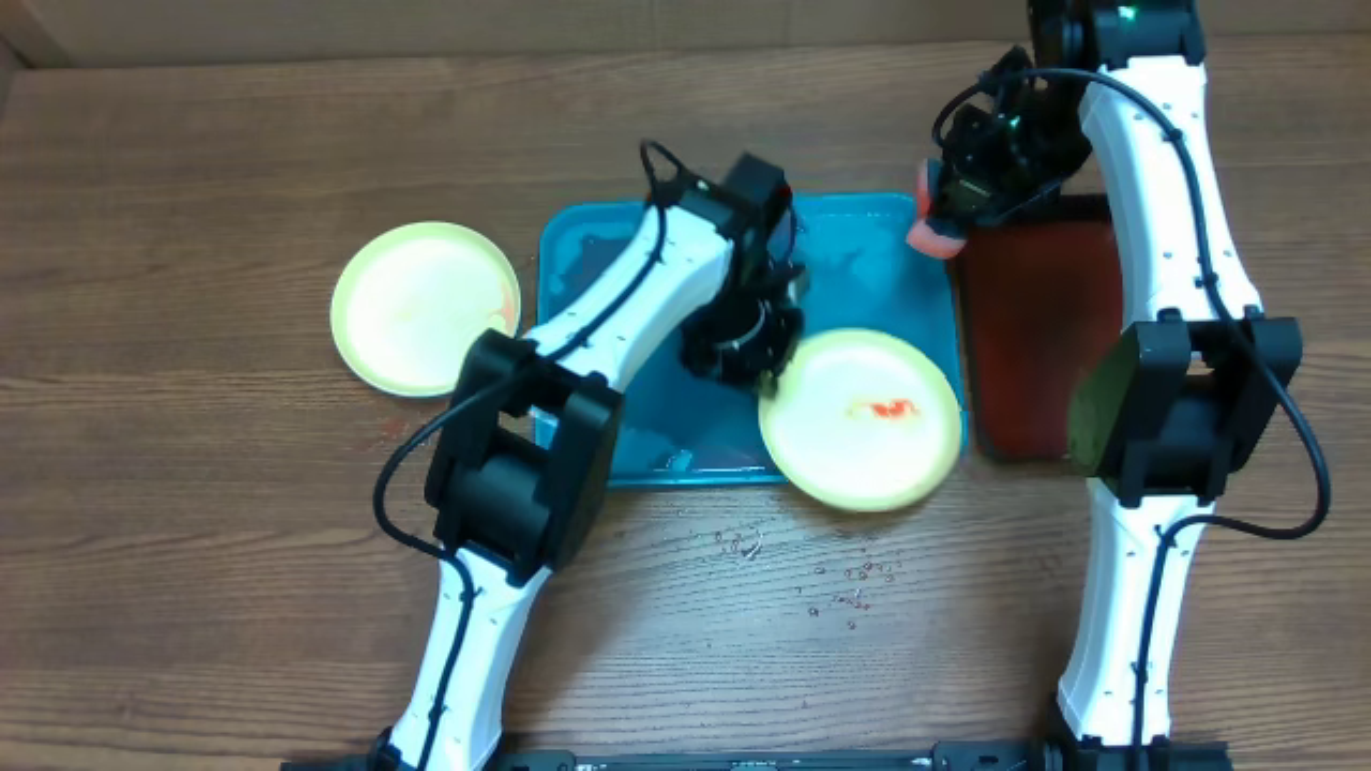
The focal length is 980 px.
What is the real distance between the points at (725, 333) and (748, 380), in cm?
6.1
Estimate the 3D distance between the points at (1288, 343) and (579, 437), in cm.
38.7
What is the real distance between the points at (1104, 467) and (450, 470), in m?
0.388
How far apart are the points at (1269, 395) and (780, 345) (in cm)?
36.8
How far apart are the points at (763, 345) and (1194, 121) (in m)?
0.360
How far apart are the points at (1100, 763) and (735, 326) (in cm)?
40.9
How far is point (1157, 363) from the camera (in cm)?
53.0
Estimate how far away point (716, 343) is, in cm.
80.7
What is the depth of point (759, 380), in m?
0.831
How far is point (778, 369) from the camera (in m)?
0.804
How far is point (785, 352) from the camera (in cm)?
81.2
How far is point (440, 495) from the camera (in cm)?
57.3
